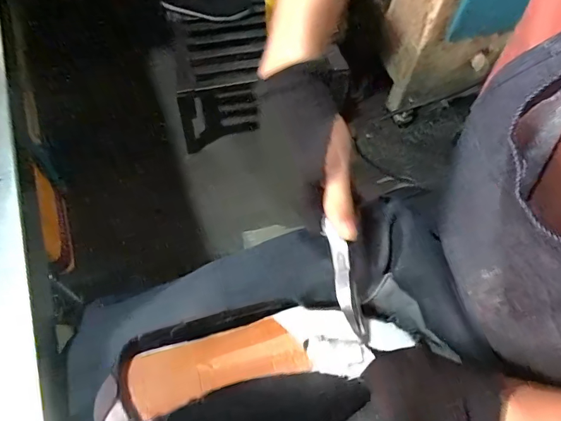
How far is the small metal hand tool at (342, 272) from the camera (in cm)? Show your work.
Edge pixels: (324, 217), (366, 343)
Real span across the line of sight: about 10.2 cm
Span in the image = sqrt((366 - 324)^2 + (343 - 217)^2) = 133 px
Focal length: about 410 px
Depth = focal length * real span / span in the image = 410 * 10.2 / 133 = 31.4 cm
